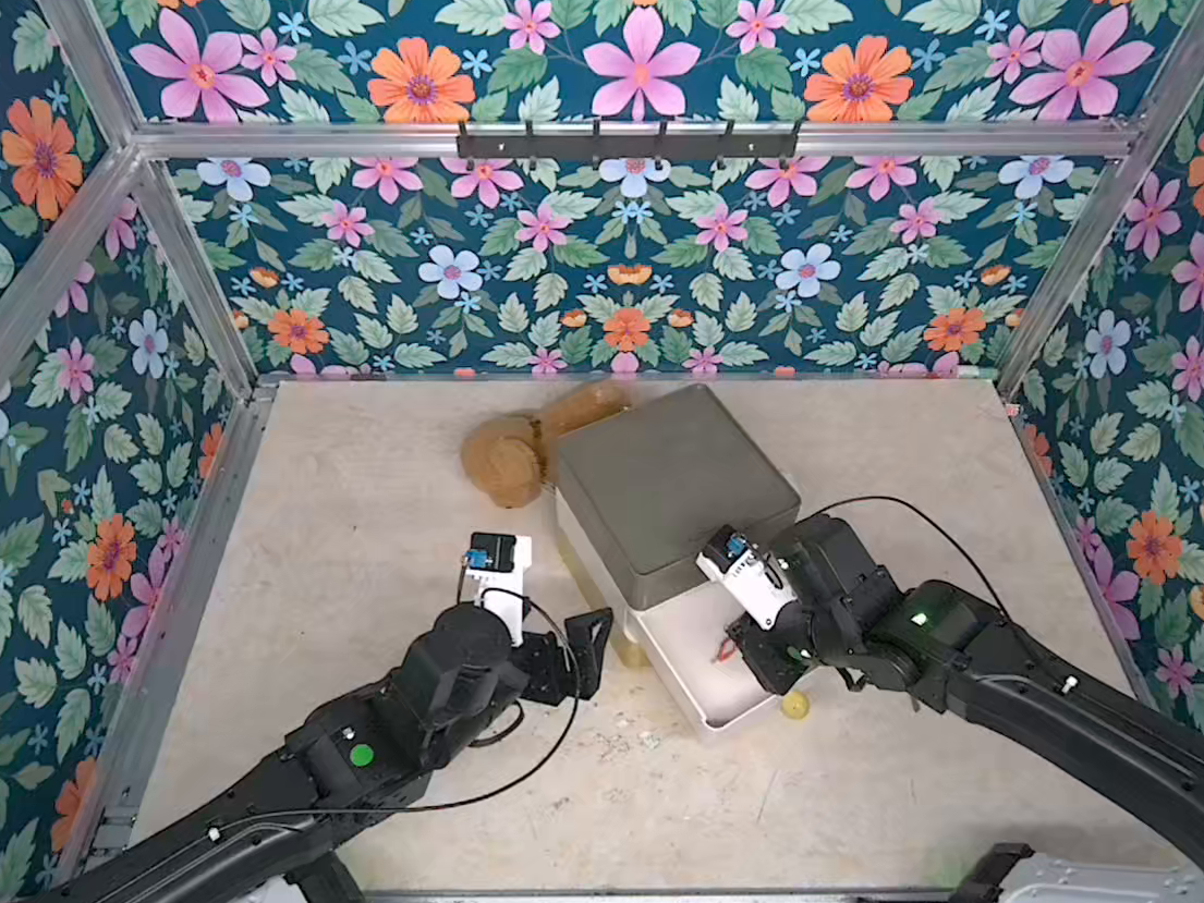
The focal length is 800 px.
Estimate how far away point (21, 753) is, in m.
0.800
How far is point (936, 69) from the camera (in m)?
0.904
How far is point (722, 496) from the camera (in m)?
0.825
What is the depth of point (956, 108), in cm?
93.9
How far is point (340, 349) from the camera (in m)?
1.224
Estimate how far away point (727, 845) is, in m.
0.814
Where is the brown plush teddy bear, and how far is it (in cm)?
(512, 456), 99.3 cm
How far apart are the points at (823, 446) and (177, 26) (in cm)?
95.5
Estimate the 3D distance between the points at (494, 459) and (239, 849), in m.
0.576
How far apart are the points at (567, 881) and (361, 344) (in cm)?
79.7
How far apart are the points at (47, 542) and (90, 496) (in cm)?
8.7
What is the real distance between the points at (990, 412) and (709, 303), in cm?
45.7
